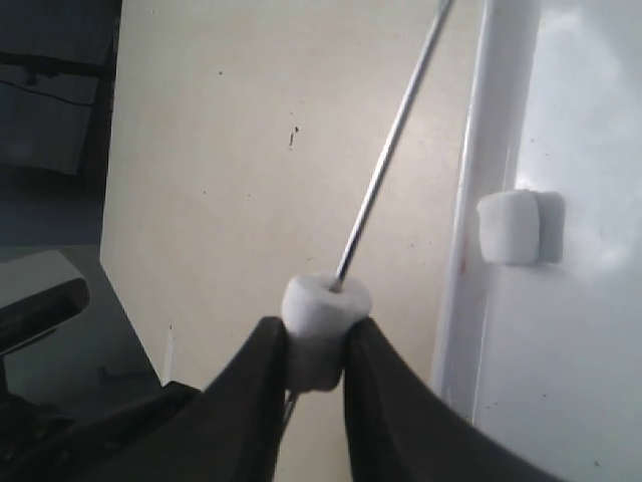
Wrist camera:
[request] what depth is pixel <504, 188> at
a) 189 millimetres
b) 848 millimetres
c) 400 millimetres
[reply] a) 189 millimetres
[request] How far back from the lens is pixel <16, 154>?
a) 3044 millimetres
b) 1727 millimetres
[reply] b) 1727 millimetres
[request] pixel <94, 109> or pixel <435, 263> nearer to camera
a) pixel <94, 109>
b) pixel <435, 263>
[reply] b) pixel <435, 263>
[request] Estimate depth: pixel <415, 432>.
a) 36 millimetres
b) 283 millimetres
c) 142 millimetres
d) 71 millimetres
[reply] d) 71 millimetres
